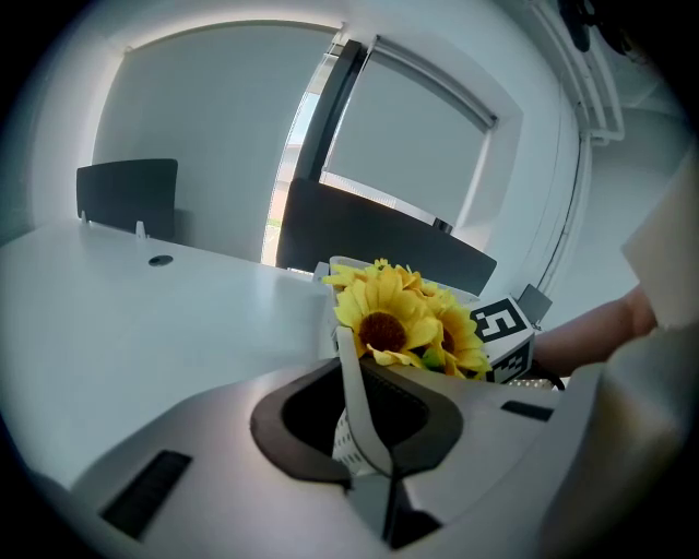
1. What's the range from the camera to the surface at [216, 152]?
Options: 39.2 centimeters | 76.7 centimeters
39.2 centimeters
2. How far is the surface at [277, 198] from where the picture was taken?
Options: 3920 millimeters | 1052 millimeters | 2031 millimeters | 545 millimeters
545 millimeters
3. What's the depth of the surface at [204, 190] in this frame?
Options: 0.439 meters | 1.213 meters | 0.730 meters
0.439 meters
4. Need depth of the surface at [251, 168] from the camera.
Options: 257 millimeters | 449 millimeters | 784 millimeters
449 millimeters
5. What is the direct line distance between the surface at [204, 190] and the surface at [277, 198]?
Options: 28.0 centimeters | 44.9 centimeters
28.0 centimeters
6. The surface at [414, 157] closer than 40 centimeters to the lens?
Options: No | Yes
No
